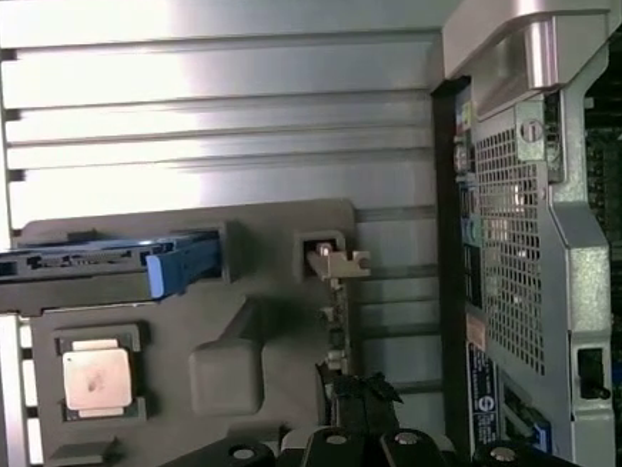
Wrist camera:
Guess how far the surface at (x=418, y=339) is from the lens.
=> 38.1 cm
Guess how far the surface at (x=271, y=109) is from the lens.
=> 37.4 cm
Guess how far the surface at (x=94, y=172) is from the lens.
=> 37.9 cm
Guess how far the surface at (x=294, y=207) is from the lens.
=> 37.2 cm
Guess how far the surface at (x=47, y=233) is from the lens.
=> 37.2 cm
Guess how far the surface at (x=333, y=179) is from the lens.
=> 37.6 cm
